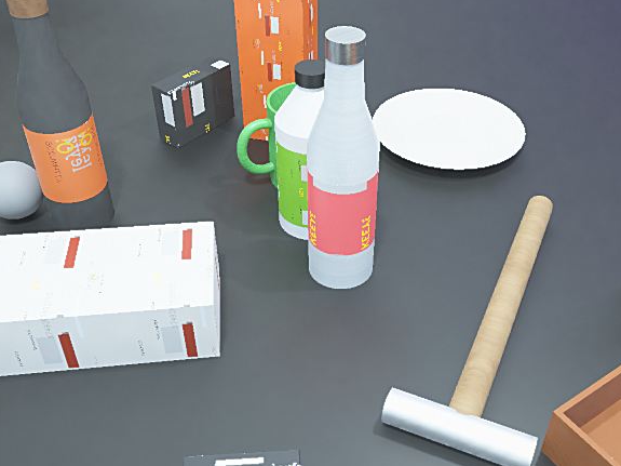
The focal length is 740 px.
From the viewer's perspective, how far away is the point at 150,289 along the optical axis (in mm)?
586

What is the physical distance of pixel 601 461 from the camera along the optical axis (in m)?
0.481

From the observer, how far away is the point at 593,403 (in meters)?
0.534

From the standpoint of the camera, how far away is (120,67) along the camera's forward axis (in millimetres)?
1002

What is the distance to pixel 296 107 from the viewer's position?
651 mm

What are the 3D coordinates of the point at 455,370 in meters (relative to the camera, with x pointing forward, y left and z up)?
(0.596, -0.118, -0.112)

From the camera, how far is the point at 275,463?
1.398ft

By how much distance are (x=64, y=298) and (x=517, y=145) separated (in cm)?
50.6

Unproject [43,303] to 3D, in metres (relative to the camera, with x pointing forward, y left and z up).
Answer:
(0.576, 0.202, -0.053)

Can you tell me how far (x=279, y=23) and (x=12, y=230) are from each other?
33.6 centimetres

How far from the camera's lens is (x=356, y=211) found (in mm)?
616

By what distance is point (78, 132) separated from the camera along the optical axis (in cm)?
67.0

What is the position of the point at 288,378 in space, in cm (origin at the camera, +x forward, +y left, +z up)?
(59.2, 1.7, -11.6)

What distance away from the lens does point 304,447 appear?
54.3cm

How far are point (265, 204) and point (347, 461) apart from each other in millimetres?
313

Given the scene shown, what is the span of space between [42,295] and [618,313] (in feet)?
1.584
